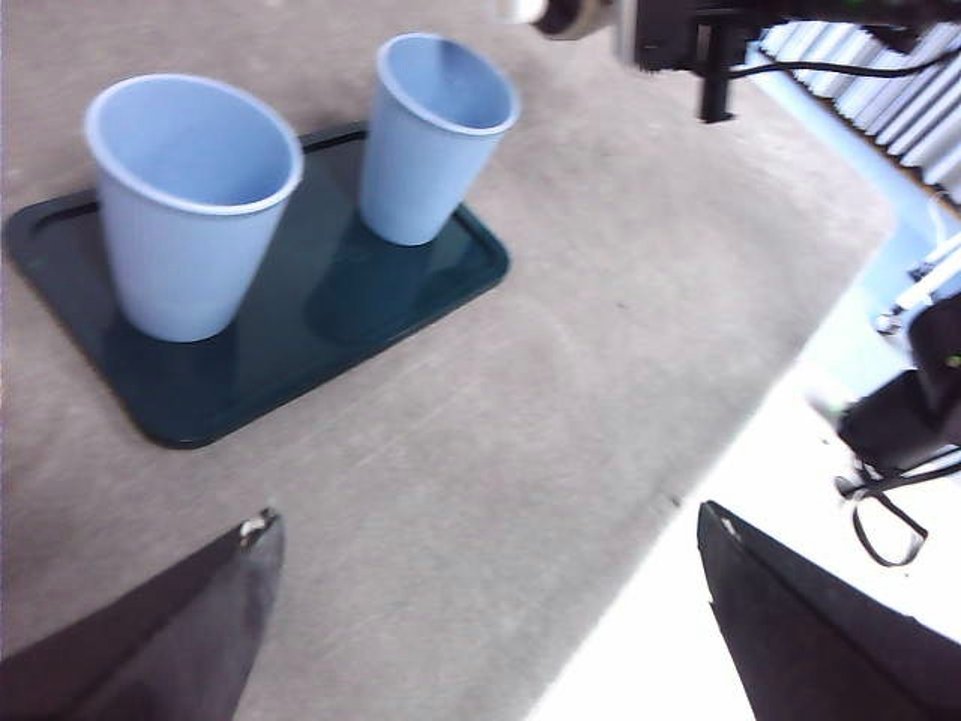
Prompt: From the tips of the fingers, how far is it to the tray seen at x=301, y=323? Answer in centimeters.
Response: 29 centimeters

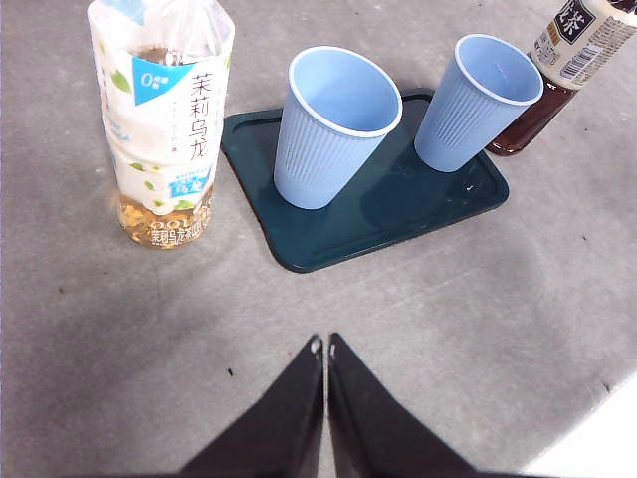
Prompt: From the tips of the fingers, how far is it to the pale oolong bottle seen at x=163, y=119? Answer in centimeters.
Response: 15 centimeters

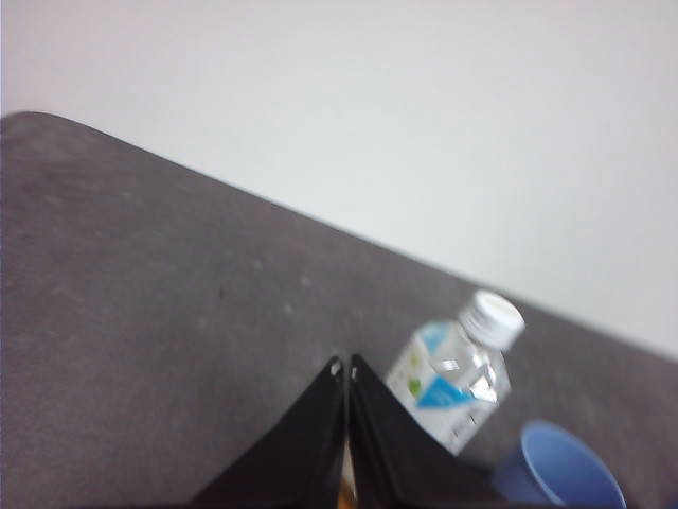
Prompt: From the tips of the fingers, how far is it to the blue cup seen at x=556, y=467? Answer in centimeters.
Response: 33 centimeters

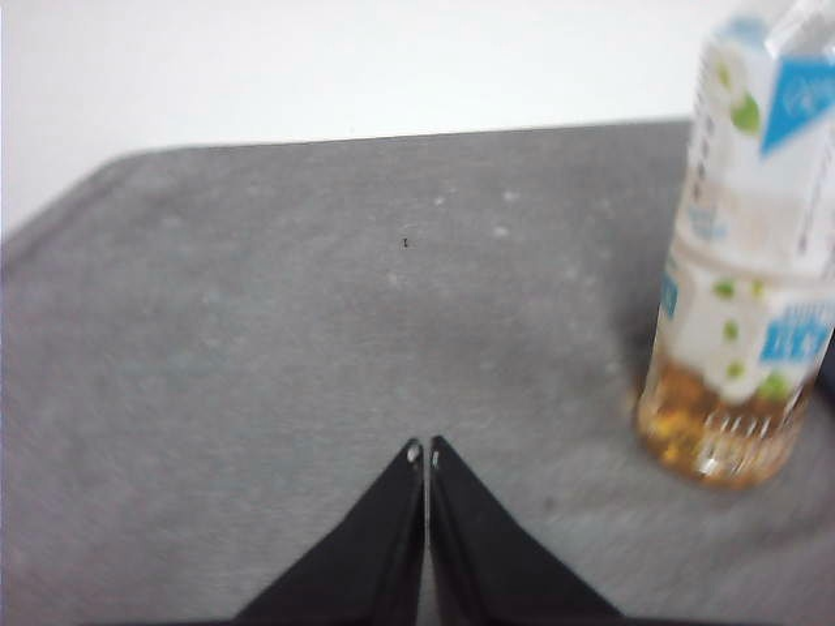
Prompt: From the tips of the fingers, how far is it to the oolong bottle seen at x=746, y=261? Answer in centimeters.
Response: 14 centimeters

